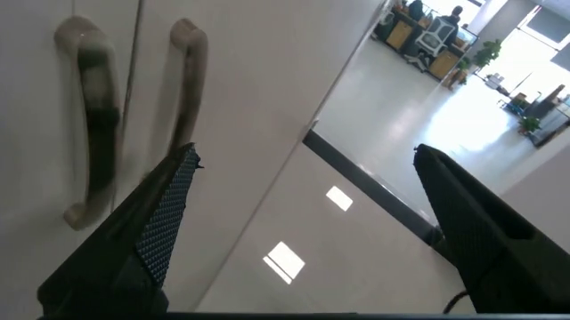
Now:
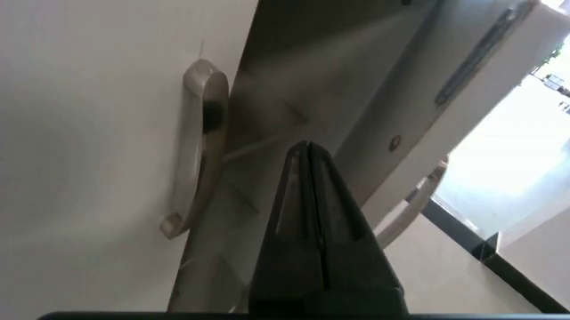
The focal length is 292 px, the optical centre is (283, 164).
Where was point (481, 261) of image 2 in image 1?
[432, 247]
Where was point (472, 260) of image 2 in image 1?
[424, 246]
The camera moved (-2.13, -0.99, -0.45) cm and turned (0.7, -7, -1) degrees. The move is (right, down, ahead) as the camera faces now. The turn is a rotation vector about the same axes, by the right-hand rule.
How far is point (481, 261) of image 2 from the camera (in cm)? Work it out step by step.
In image 1: (432, 247)
Lens distortion: small
Corrected for the turn = (432, 247) rotated by (-0.7, 7, 1) degrees = (479, 260)
Shift in x = 479 - 481 = -2 px, too small to triangulate
Estimated depth ≈ 140.5 cm
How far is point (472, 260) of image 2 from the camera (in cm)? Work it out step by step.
In image 1: (424, 246)
Lens distortion: small
Corrected for the turn = (424, 246) rotated by (-0.7, 7, 1) degrees = (470, 259)
Shift in x = 470 - 472 = -2 px, too small to triangulate
Estimated depth ≈ 140.7 cm
